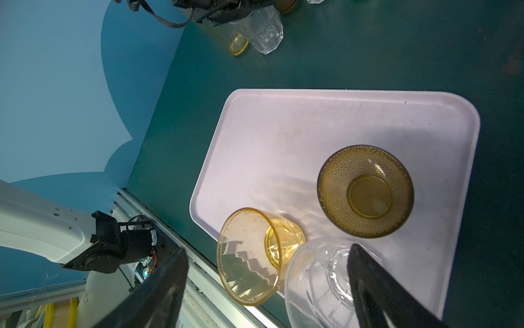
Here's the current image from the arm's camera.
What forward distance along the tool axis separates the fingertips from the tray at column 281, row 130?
Roughly 0.238 metres ahead of the tips.

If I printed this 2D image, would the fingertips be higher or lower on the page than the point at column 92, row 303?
The fingertips are higher in the 2D image.

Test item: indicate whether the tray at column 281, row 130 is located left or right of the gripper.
Pretty sure it's right.

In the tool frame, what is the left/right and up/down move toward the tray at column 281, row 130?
It's 0.034 metres to the right and 0.027 metres down in the gripper's frame.

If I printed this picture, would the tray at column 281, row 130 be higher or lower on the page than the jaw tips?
The tray at column 281, row 130 is higher in the picture.

